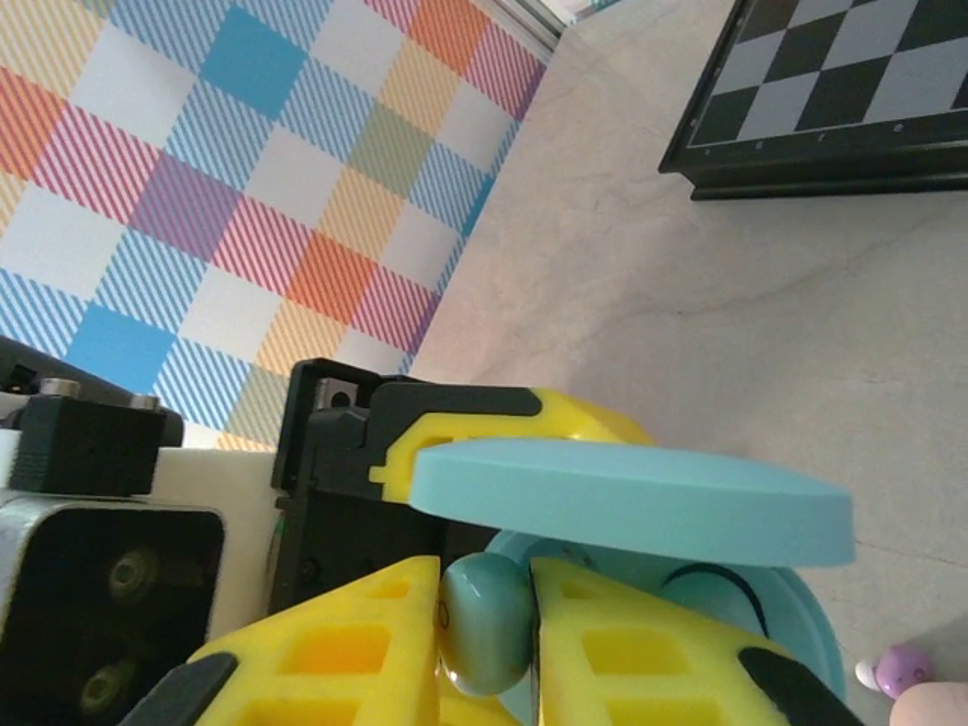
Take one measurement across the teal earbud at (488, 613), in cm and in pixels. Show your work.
Real size ≈ 1.9 cm
Endpoints: (488, 554), (488, 694)
Size in the image = 694 − 554 = 140 px
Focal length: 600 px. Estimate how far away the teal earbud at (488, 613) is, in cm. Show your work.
Depth = focal length × real size ÷ size in the image = 600 × 1.9 ÷ 140 = 8.1 cm
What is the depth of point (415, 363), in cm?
72.5
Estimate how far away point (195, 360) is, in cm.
66.8
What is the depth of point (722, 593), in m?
0.085
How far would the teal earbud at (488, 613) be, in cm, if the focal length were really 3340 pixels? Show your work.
Depth = focal length × real size ÷ size in the image = 3340 × 1.9 ÷ 140 = 45.3 cm
